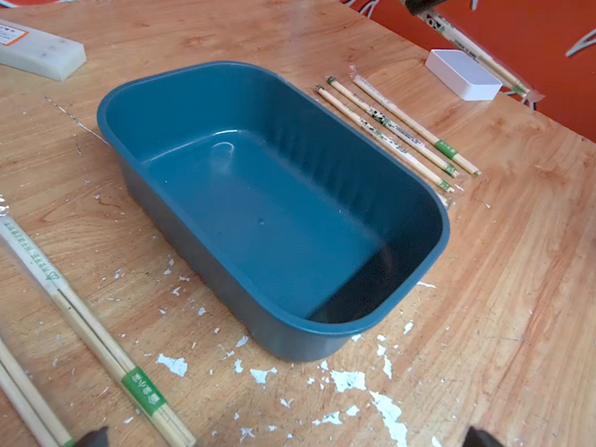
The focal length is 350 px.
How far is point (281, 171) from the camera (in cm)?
33.3
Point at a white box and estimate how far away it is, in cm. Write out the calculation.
Position in the image: (456, 70)
Endpoints: (431, 50), (492, 99)
Size in pixels = √((492 - 431)² + (99 - 50)²) = 78 px
True size ≈ 11.7 cm
Depth = focal length × true size / size in pixels = 350 × 11.7 / 78 = 52.5 cm
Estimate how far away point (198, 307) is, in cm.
24.0
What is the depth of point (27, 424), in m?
0.18
